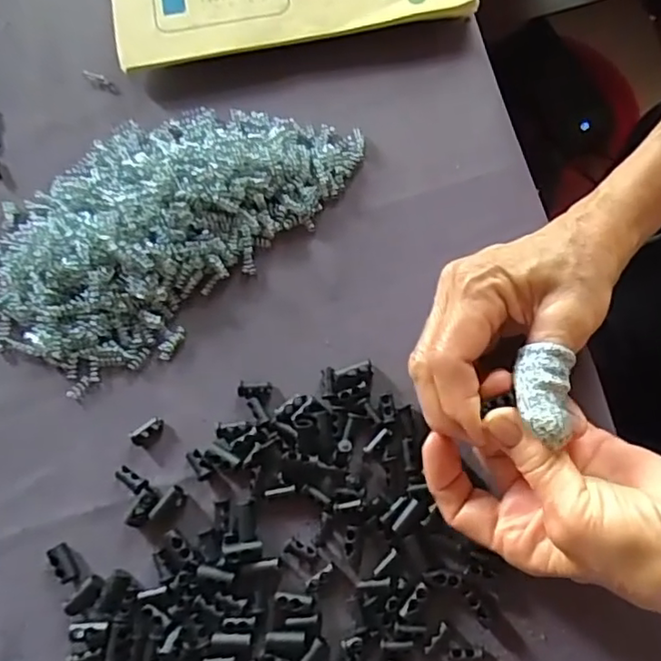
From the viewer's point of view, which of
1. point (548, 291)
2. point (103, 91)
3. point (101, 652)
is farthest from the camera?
point (103, 91)

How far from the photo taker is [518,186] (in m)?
0.322

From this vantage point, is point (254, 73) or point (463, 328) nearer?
point (463, 328)

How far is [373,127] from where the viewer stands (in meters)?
0.352

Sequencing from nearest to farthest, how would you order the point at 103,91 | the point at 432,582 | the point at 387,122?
1. the point at 432,582
2. the point at 387,122
3. the point at 103,91

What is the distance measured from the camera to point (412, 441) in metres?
0.306

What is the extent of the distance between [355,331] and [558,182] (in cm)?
47.2

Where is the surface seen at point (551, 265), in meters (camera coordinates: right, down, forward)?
(0.097, -0.029, 0.251)

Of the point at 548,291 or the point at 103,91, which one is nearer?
the point at 548,291

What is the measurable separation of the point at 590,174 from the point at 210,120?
522mm

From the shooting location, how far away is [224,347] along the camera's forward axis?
34.1cm

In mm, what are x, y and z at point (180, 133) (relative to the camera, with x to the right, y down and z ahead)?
(-78, -112, 363)

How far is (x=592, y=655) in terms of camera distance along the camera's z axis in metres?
0.276

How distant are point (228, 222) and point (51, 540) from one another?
0.180 meters

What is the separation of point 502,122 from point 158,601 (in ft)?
0.991

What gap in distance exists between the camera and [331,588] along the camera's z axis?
30.5 centimetres

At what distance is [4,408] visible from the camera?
359 millimetres

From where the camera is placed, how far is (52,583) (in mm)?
334

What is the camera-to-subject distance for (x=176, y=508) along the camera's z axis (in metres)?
0.327

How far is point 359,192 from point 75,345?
16.9 cm

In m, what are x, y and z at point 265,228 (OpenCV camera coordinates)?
(-0.031, -0.057, 0.346)

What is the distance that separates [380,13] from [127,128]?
158 mm
